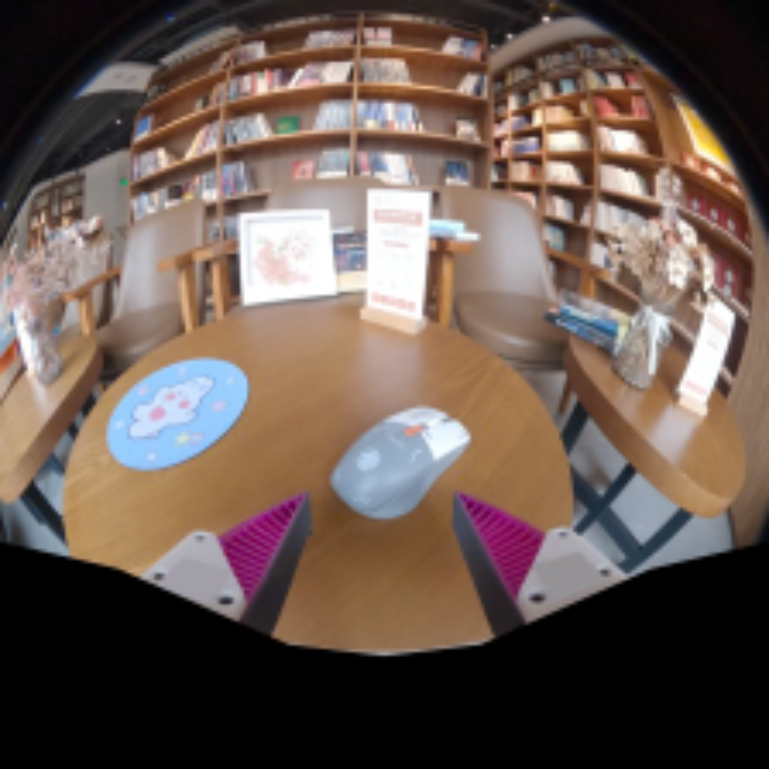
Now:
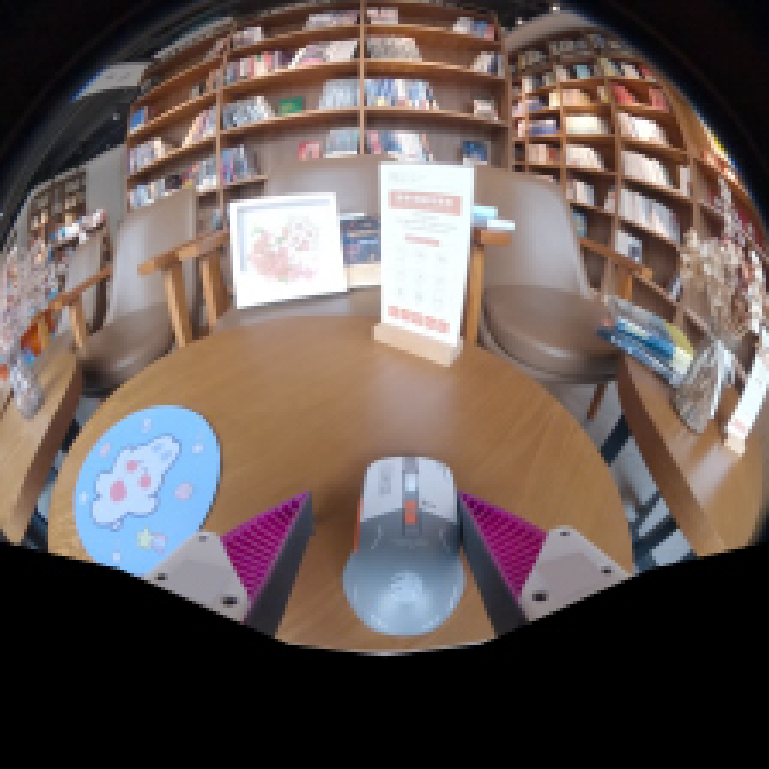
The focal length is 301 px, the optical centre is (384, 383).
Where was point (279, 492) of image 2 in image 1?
[293, 401]
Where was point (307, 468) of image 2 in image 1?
[313, 387]
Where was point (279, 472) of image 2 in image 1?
[293, 390]
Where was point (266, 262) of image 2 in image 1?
[268, 267]
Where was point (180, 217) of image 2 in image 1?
[190, 225]
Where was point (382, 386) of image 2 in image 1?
[366, 345]
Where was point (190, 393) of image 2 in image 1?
[219, 351]
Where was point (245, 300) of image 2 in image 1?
[250, 298]
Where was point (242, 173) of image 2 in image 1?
[240, 188]
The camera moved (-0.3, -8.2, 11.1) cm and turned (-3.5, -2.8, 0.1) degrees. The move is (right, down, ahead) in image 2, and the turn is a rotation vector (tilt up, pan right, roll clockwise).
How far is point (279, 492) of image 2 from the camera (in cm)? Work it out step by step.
Same point in image 1: (293, 401)
Lens distortion: too large to triangulate
Depth ≈ 20.6 cm
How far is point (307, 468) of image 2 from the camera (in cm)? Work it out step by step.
Same point in image 1: (313, 387)
Lens distortion: small
With the camera's turn undone = (313, 387) rotated by (3.5, 2.8, -0.1) degrees = (328, 369)
Disparity in y = 369 - 468 = -99 px
Pixels from centre = 369 - 383 = -14 px
Depth = (focal length * move down - pixels from centre * move ahead) / disparity = (301 * (-8.2) - (-14) * 11.1) / (-99) = (-2468.2 - (-155.4)) / (-99) = -2312.8 / (-99) = 23.4 cm
